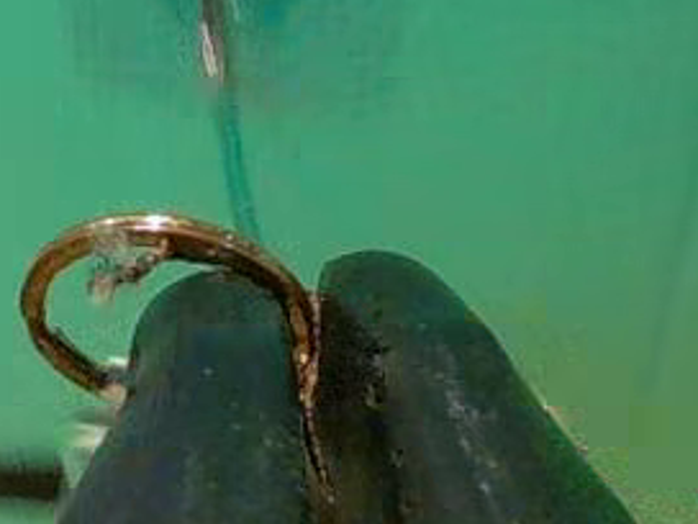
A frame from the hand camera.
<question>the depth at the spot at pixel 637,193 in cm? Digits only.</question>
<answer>17</answer>
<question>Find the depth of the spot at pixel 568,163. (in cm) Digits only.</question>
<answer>17</answer>
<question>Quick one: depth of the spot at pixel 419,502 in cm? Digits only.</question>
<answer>6</answer>
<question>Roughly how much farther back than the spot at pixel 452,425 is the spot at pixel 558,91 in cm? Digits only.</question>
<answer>9</answer>
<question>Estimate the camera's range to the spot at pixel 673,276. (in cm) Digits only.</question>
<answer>17</answer>
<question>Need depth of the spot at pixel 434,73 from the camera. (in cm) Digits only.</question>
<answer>16</answer>
